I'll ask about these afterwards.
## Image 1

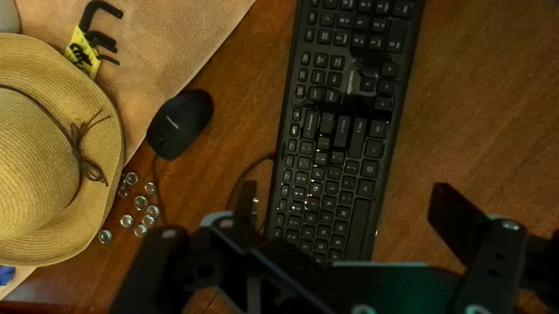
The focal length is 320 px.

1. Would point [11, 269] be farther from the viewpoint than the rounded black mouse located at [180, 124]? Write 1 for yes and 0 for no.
1
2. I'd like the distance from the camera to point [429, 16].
Estimated at 35.1 centimeters.
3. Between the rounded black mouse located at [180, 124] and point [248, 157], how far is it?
Estimated: 9.7 centimeters.
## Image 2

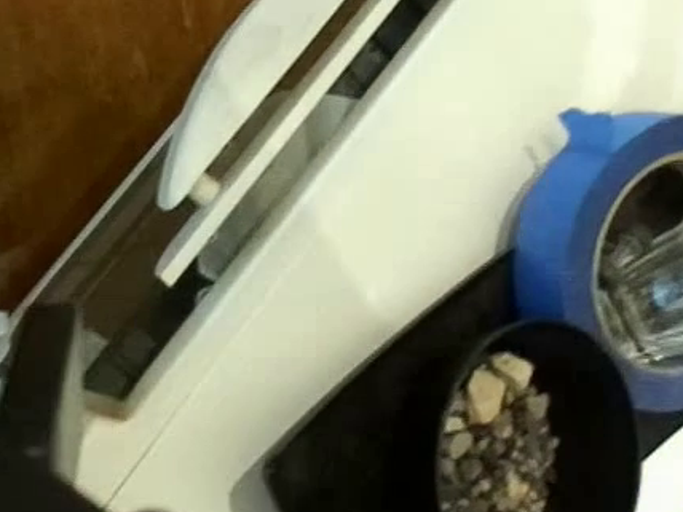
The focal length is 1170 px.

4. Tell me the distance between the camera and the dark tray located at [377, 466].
Around 38.5 centimeters.
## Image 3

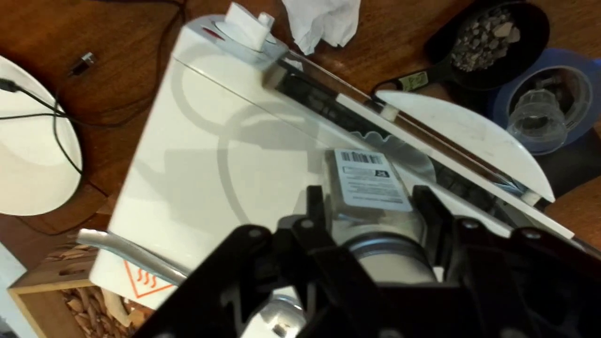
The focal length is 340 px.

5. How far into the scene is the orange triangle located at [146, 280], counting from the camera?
Estimated at 28.0 centimeters.
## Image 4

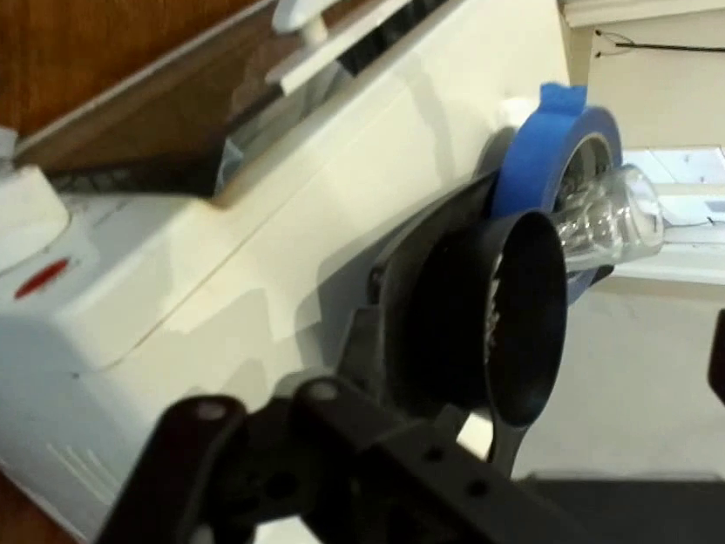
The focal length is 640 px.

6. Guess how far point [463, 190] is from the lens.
Maybe 26.9 centimeters.
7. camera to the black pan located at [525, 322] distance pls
29.0 centimeters from the camera.
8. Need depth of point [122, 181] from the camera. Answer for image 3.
47.2 centimeters or so.
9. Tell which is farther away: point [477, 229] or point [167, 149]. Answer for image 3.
I'd go with point [167, 149].
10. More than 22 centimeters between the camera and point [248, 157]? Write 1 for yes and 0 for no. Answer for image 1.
1
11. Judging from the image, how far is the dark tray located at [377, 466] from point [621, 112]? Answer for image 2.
About 18.2 centimeters apart.
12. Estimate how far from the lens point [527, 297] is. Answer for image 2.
It's about 42.3 centimeters away.
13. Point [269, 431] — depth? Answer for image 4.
I'd say 11.5 centimeters.
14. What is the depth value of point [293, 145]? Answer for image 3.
Estimated at 22.7 centimeters.
